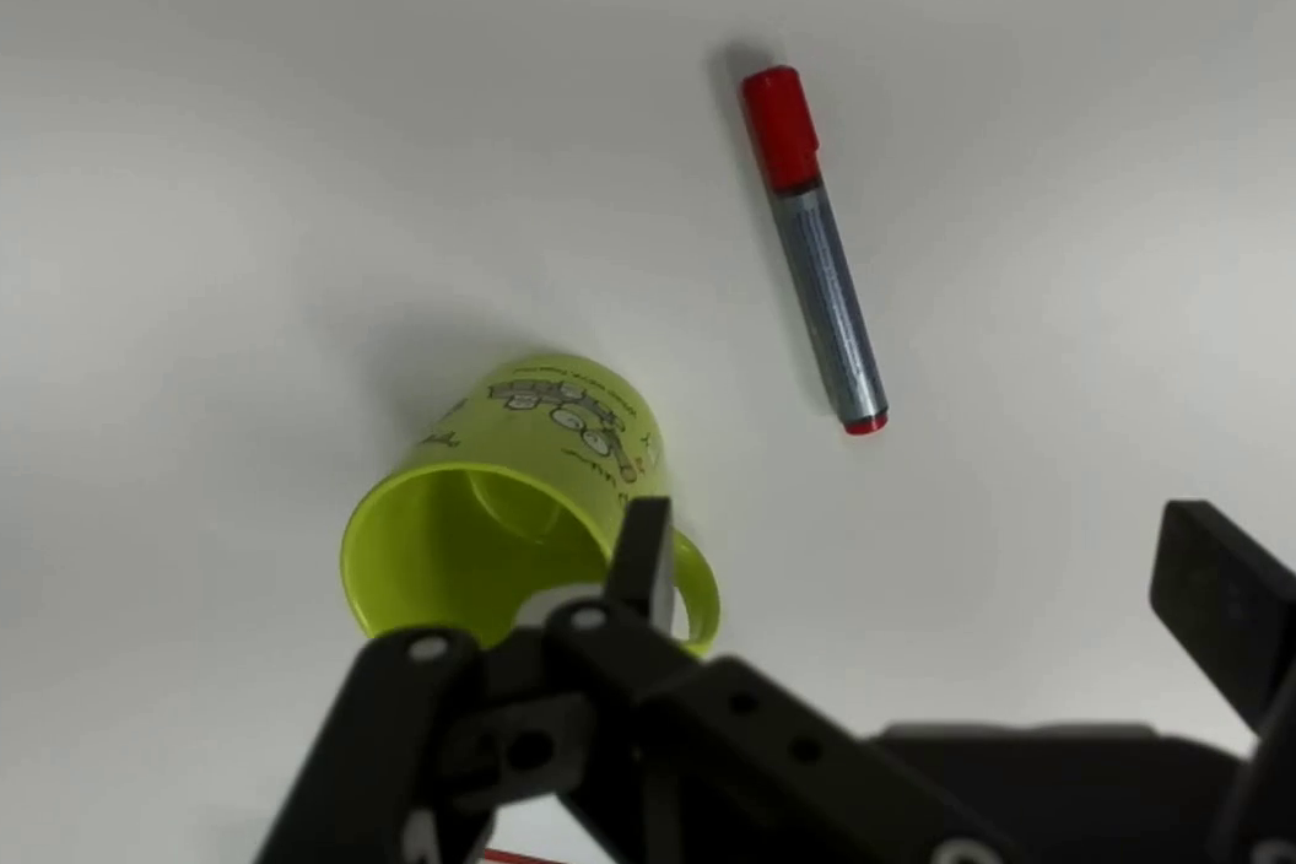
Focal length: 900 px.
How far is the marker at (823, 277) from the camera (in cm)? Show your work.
Real size ≈ 12.7 cm
Opposite edges: (766, 70), (866, 433)
Size in pixels = √((866 − 766)² + (433 − 70)²) = 377 px
Distance = focal length × real size ÷ size in pixels = 900 × 12.7 ÷ 377 = 30.3 cm
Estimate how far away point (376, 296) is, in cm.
33.3
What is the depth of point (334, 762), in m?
0.088
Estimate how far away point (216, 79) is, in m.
0.307
